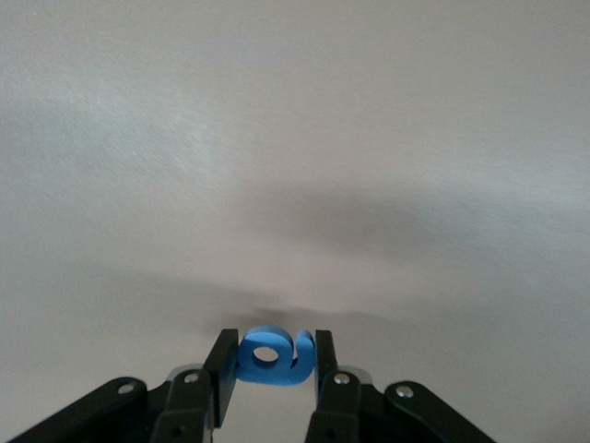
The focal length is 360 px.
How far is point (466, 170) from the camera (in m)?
0.183
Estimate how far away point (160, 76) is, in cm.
17.4
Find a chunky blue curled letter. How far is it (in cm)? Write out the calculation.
Location: (288, 371)
Edge pixels: (273, 384), (280, 328)
Apparent size = sqrt((280 - 273)**2 + (384 - 328)**2) = 56 px
True size ~ 2.5 cm
Depth = focal length * true size / apparent size = 360 * 2.5 / 56 = 16.1 cm
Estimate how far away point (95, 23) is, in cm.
17.0
